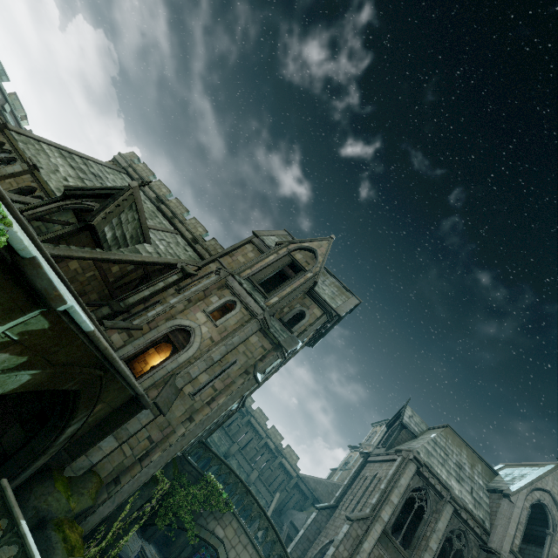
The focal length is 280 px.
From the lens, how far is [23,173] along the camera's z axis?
17.3 meters

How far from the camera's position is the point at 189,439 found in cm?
1338

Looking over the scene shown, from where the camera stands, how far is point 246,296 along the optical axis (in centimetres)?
1803

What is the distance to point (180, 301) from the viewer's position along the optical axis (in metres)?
16.7

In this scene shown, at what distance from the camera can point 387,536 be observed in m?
18.5

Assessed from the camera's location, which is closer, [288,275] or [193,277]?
[193,277]

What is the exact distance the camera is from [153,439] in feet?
43.9

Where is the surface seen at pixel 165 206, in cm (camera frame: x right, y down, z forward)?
(-1058, -677, 2594)

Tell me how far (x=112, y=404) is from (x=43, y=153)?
64.0 ft

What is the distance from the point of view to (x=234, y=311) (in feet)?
57.5

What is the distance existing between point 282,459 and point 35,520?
30861mm

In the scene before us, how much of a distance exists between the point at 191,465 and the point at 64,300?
1513cm

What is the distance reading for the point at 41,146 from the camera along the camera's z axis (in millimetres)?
20453

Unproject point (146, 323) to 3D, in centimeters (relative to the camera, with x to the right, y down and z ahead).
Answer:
(-741, 250, 1554)

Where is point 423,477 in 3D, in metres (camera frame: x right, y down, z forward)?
(10.76, 14.79, 20.80)

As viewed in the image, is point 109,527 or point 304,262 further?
point 304,262

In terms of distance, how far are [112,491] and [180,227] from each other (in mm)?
19080

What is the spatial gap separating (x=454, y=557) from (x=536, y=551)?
5.68 meters

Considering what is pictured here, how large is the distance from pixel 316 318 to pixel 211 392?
9.16 metres

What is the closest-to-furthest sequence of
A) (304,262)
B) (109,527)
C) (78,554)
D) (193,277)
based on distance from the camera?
(78,554) < (109,527) < (193,277) < (304,262)

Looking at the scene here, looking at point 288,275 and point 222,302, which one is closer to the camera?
point 222,302

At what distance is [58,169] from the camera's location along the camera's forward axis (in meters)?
19.6

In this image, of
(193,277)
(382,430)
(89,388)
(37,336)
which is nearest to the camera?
(37,336)
